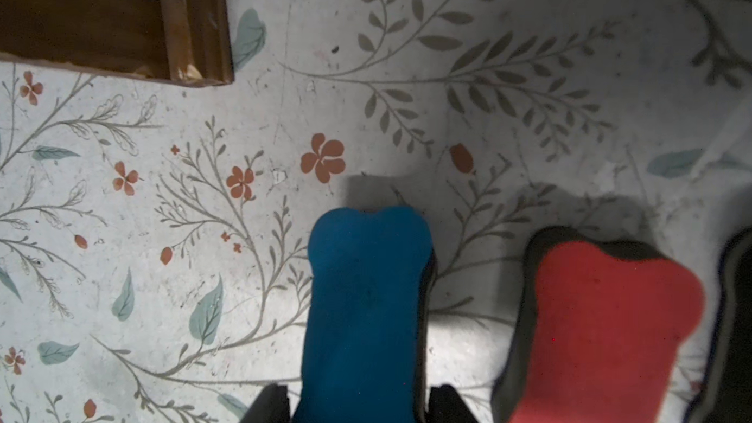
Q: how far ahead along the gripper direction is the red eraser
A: 0.011 m.
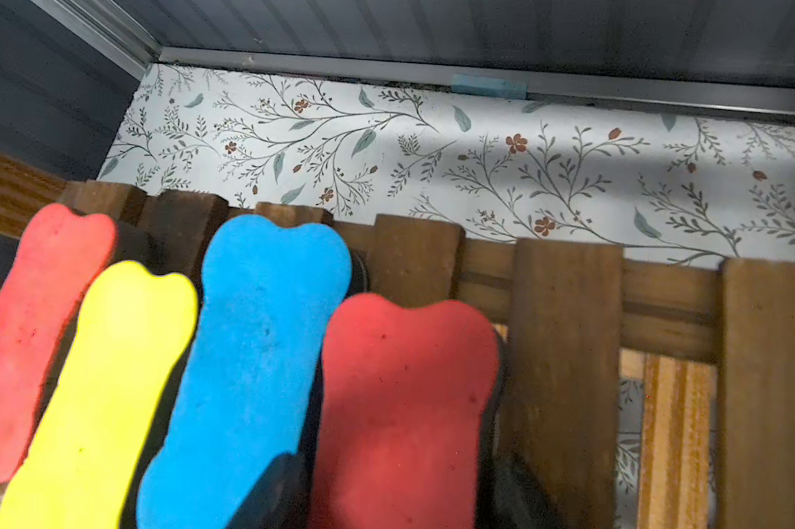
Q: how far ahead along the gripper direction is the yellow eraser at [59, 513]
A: 0.006 m.
